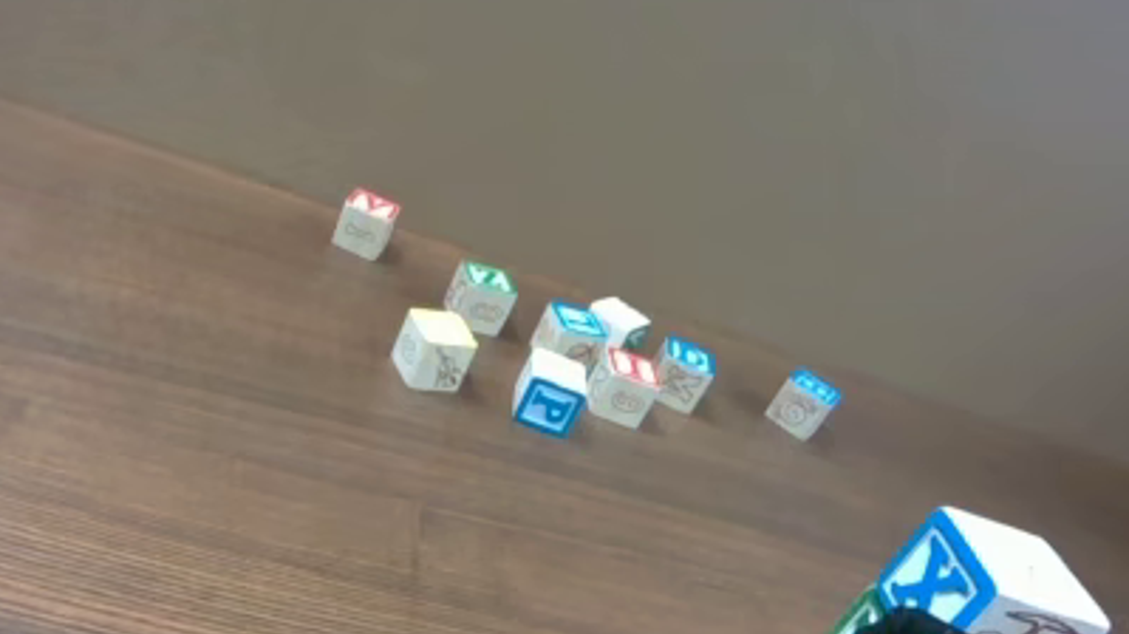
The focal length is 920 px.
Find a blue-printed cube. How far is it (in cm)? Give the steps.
Position in the image: (550, 386)
Edge pixels: (537, 430), (564, 358)
Size in the image = sqrt((564 - 537)**2 + (430 - 358)**2) = 77 px
Actual size ~ 4.0 cm
Distance from the camera = focal length * actual size / size in the image = 920 * 4.0 / 77 = 47.8 cm
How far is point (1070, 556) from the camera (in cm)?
58.5
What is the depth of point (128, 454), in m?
0.35
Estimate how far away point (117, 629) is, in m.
0.28
